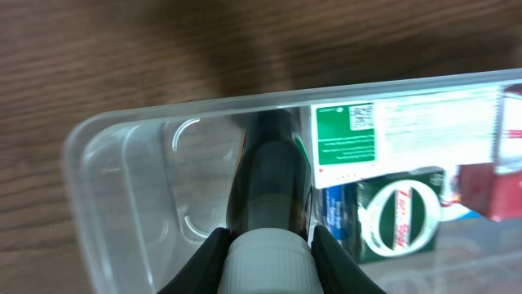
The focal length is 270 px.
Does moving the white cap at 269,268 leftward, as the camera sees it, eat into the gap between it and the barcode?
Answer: no
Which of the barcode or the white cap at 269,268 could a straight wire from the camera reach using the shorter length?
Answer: the white cap
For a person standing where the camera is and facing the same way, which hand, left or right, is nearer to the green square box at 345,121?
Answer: right
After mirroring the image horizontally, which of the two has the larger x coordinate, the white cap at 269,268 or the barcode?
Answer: the white cap
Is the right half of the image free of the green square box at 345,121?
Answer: no
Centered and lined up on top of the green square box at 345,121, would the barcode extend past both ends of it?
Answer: no
